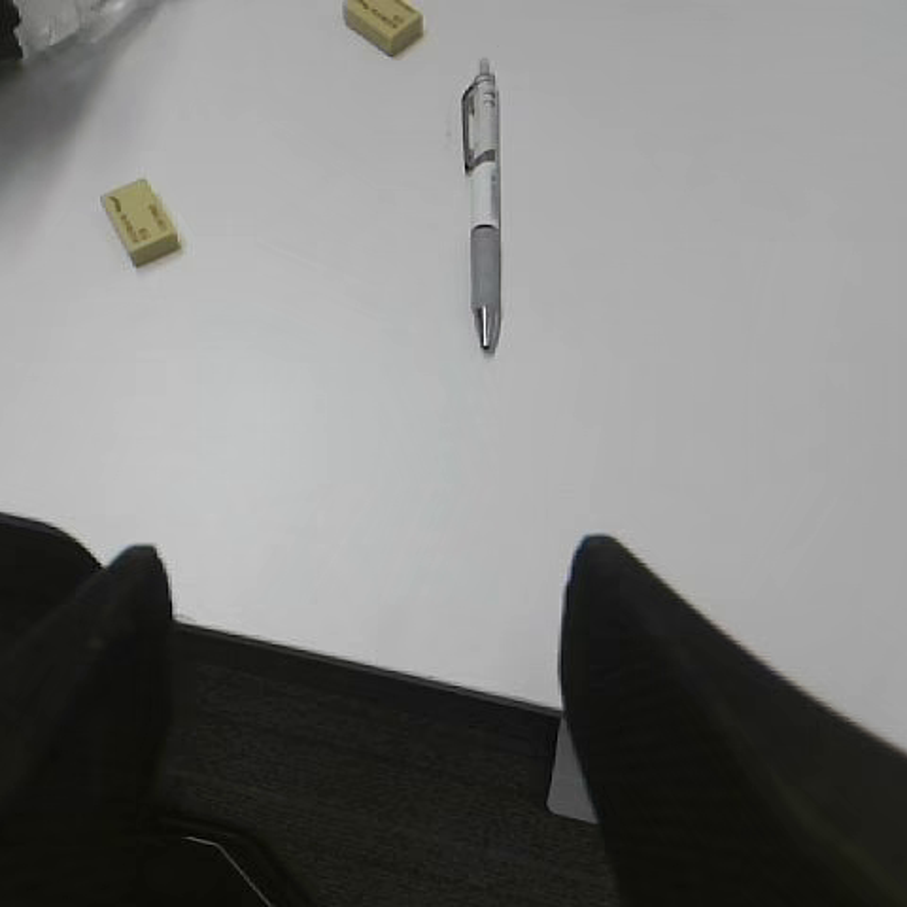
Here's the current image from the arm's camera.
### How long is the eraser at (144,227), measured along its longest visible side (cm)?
Around 3.3cm, longest side.

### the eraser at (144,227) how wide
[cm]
It's about 2.1cm across.

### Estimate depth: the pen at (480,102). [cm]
41.0cm from the camera.

